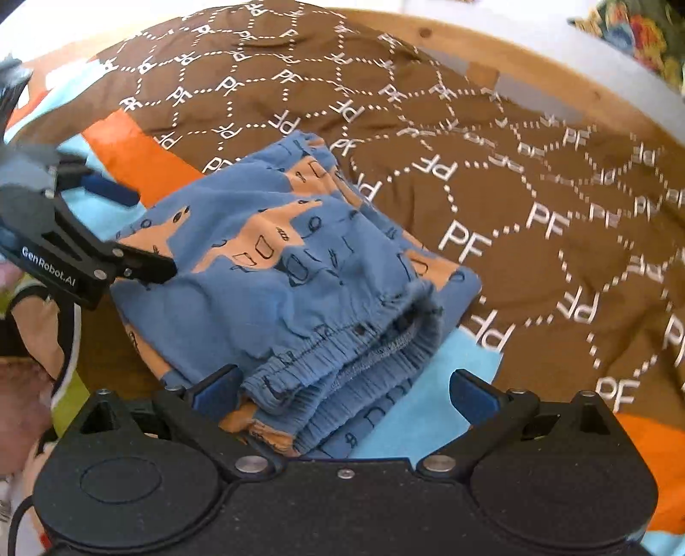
* **depth of pixel (481,178):** 23.4 cm.
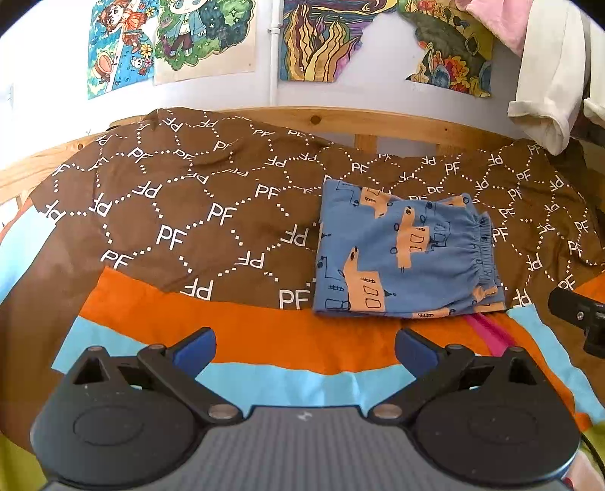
* **depth of pixel (178,45):** 46.3 cm.
